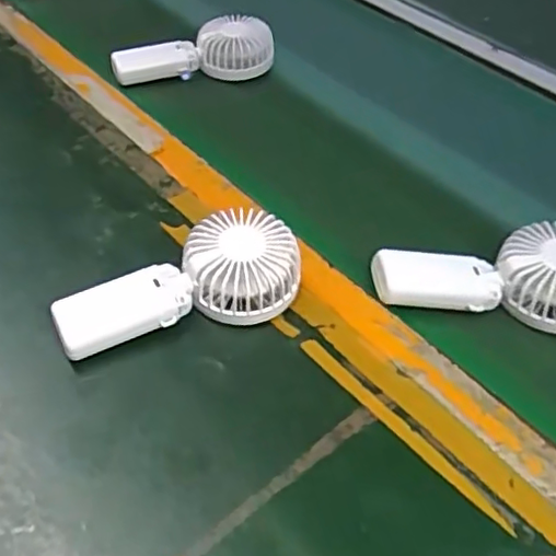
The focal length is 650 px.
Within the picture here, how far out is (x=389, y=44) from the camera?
787mm

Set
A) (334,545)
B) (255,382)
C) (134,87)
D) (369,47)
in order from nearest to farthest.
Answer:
(334,545)
(255,382)
(134,87)
(369,47)

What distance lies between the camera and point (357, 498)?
0.412m

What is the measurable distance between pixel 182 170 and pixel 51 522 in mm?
333

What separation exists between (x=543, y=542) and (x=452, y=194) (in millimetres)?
366

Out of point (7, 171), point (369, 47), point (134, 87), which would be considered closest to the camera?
point (7, 171)

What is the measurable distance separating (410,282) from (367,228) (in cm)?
19.9

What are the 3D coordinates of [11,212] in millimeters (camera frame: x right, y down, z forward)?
(-228, -56, 533)

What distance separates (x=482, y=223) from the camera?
682 millimetres

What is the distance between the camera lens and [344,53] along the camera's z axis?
77.6cm

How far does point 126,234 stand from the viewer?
531 mm

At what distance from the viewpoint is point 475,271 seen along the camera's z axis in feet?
1.734

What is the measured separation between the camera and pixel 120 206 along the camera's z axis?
1.814 ft

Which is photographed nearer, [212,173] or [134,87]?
[212,173]

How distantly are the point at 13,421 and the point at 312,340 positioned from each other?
211 millimetres

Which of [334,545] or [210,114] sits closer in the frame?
[334,545]

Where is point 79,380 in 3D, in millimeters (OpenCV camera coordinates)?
(-136, 69, 441)

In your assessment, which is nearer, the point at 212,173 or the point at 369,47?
the point at 212,173

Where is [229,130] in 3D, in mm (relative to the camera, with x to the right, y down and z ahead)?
(-57, -171, 738)

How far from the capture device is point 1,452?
394 millimetres

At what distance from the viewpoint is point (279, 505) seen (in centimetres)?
40.2

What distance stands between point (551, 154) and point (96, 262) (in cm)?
45.5

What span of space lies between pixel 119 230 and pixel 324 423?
0.747 ft
